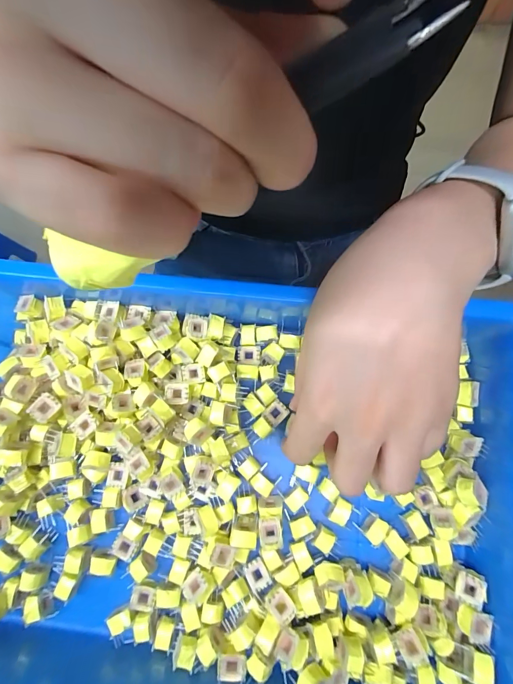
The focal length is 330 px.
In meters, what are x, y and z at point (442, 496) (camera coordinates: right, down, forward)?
(0.122, 0.101, 0.219)

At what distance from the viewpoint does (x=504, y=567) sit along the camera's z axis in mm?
189

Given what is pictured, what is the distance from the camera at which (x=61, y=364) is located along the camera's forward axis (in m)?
0.230

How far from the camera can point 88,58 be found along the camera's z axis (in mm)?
67

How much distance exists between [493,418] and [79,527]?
27.4 centimetres

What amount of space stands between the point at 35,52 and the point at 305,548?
25.2cm

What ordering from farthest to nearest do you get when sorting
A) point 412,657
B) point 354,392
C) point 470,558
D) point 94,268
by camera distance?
point 470,558, point 412,657, point 354,392, point 94,268

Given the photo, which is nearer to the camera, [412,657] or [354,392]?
[354,392]

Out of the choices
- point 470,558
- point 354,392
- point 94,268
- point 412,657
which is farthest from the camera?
point 470,558

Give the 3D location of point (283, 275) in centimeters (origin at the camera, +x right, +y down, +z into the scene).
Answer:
(3.2, -8.0, 40.3)

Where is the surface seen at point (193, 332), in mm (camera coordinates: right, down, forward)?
(-45, -7, 236)

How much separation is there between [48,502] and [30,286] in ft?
0.500

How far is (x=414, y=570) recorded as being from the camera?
0.208 meters

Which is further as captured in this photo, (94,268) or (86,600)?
(86,600)

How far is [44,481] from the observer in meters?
0.228

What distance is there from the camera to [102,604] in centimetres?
22.2

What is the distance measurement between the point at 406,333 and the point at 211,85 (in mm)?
119

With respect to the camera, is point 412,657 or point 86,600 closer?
point 412,657

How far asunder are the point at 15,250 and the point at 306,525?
3.892ft

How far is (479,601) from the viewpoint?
0.626 ft

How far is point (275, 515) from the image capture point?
0.215 meters

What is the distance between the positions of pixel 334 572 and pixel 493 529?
99 millimetres

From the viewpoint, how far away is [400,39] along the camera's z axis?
0.235 ft
